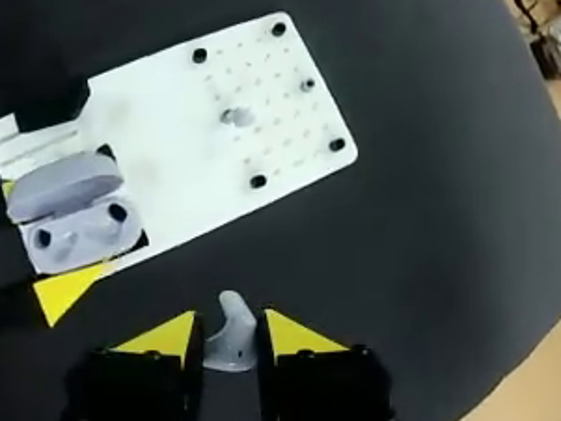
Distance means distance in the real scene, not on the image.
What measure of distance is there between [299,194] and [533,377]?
1.687m

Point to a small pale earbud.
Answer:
[226, 347]

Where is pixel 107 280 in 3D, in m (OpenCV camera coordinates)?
(-0.138, 0.059, 0.293)

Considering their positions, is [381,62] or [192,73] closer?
[192,73]

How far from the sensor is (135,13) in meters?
0.310

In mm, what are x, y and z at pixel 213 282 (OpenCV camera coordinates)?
(-54, 60, 319)

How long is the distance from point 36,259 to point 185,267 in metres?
0.180

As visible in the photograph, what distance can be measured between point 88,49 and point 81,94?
0.070 metres

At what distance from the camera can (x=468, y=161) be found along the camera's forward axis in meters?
0.403

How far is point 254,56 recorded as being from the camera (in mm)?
334

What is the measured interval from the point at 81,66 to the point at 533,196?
0.534 meters

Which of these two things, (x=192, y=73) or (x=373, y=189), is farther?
(x=373, y=189)

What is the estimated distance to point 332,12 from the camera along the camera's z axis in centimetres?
36.7

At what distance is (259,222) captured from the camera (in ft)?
1.090

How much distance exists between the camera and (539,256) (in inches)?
17.10

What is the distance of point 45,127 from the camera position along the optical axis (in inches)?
10.36

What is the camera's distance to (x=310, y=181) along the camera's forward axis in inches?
13.42
